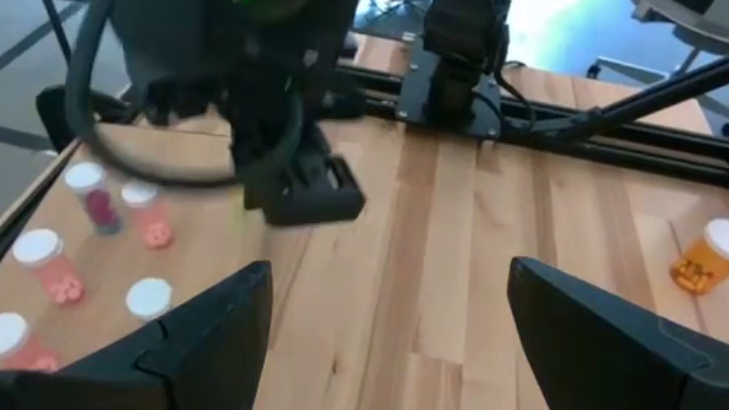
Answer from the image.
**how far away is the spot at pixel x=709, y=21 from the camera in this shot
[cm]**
170.4 cm

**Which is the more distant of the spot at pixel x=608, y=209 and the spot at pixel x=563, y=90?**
the spot at pixel x=563, y=90

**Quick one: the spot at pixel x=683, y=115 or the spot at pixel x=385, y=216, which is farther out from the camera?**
the spot at pixel x=683, y=115

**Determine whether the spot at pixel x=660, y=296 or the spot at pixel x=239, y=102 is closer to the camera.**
the spot at pixel x=239, y=102

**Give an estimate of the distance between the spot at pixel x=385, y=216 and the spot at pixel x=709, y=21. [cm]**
184.8 cm

